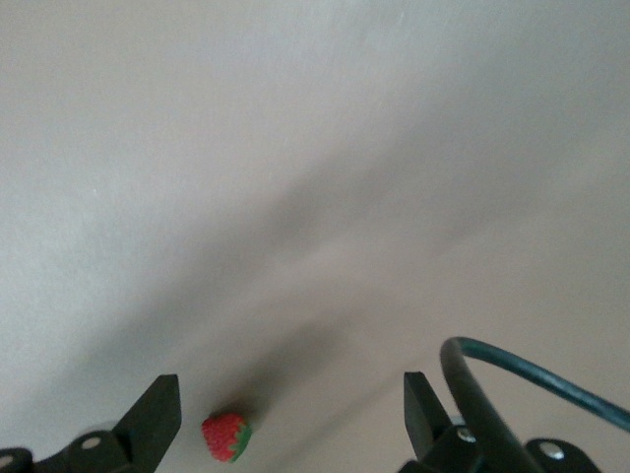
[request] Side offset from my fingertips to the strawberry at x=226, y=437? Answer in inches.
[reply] 2in left
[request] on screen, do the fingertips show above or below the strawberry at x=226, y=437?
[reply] above
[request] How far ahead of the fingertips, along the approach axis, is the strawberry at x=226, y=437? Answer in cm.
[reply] 11cm
